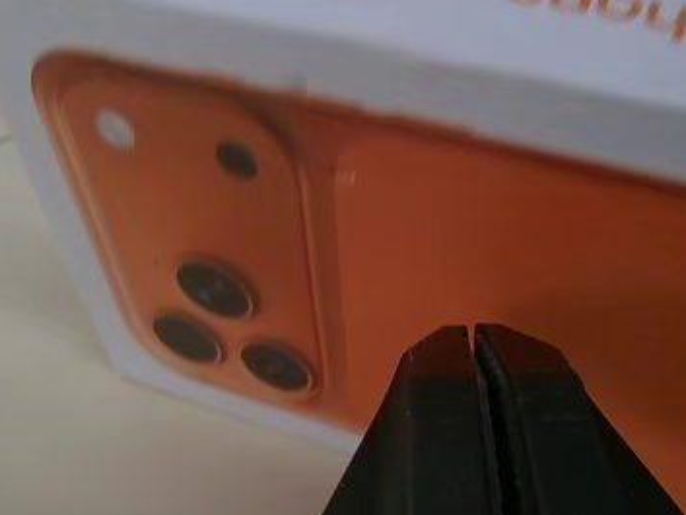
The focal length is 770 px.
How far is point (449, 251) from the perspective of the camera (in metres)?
0.102

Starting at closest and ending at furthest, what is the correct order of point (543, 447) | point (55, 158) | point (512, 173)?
1. point (543, 447)
2. point (512, 173)
3. point (55, 158)

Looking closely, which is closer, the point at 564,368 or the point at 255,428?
the point at 564,368

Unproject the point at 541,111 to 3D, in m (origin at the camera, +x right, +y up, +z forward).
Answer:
(0.022, 0.016, 0.084)

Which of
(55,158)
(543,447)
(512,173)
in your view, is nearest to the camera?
(543,447)

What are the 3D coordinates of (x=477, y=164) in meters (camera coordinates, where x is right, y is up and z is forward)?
(0.016, 0.011, 0.091)

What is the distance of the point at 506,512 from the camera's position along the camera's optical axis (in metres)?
0.062

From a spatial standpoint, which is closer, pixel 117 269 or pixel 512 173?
pixel 512 173

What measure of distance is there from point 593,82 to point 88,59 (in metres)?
0.068

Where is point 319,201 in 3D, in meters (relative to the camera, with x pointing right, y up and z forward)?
(-0.003, 0.008, 0.107)

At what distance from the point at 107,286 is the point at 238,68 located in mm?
66

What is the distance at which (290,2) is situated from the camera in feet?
0.313

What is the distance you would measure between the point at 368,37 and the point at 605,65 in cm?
2.7

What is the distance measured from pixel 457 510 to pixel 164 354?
0.105m

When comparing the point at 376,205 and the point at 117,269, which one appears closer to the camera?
the point at 376,205

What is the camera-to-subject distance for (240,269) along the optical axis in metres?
0.127

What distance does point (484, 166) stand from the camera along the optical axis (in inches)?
3.58

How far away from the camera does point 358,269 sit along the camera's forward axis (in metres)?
0.113

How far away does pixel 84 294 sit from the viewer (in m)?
0.154

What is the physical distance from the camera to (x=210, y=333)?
144mm

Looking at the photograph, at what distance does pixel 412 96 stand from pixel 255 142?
1.01 inches

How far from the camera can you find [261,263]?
123 millimetres

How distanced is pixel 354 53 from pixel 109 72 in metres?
0.038
